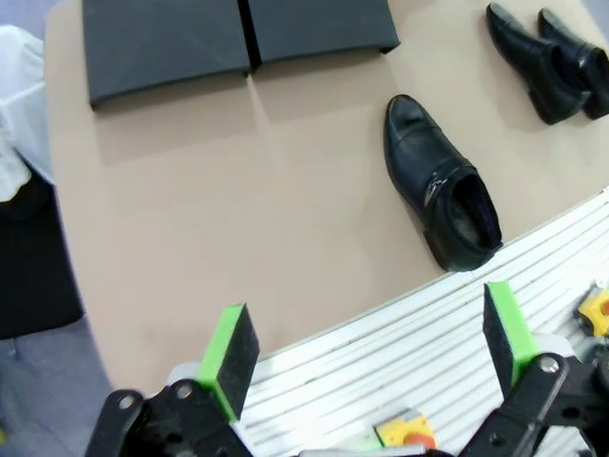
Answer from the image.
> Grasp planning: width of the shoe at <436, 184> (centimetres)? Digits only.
10.5
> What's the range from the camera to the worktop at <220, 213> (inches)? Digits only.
20.1
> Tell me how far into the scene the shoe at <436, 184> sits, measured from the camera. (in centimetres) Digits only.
53.3
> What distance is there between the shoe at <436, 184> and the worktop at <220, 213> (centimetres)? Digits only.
27.6
